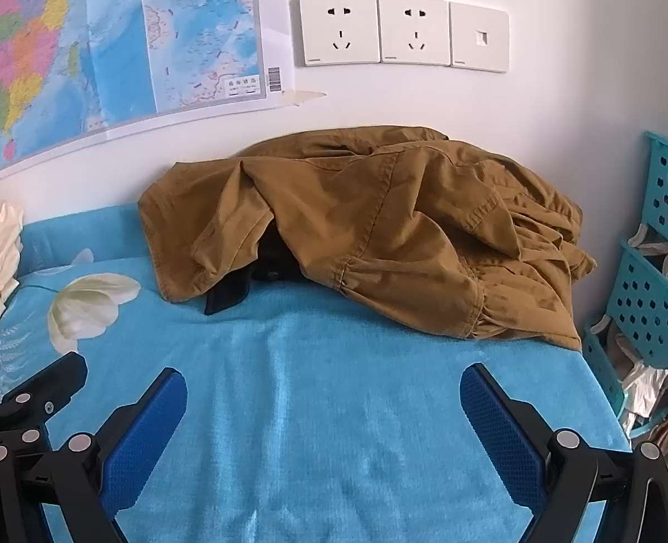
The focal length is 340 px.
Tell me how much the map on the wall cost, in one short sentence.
I can't tell the map's price from the photo.
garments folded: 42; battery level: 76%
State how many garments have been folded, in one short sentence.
42 garments have been folded.
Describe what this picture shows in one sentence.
A crumpled brown garment lies over something black on a blue, flower-patterned cloth against a white wall with a map and sockets, with teal baskets to the right and black and blue gripper fingers in the foreground.
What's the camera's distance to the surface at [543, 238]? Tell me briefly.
Depth: 28.7 cm.
